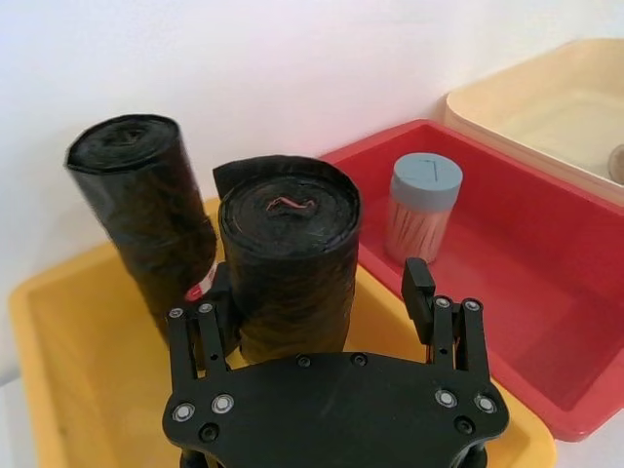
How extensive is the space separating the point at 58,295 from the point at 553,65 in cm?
64.5

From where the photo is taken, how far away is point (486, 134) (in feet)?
1.13

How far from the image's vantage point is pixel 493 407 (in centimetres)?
10.3

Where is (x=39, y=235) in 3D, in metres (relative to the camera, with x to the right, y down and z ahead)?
(-0.160, 0.000, 0.223)

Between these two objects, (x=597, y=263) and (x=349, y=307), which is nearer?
(x=349, y=307)

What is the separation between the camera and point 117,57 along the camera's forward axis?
0.20m

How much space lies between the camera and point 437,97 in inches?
15.87

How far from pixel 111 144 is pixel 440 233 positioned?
0.793ft

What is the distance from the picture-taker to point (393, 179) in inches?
11.58

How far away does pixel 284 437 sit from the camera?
95 mm

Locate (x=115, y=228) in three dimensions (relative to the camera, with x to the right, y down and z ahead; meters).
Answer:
(-0.085, -0.003, 0.166)

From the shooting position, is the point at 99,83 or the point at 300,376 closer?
the point at 300,376

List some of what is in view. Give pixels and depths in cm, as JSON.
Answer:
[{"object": "stickered black roll", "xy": [137, 195], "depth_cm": 15.1}]

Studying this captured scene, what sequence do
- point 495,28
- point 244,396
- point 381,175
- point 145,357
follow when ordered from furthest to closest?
point 495,28
point 381,175
point 145,357
point 244,396

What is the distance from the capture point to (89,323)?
0.843 feet

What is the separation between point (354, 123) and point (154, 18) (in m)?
0.18

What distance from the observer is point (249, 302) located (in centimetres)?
14.4

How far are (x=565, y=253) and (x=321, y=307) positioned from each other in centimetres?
27.4
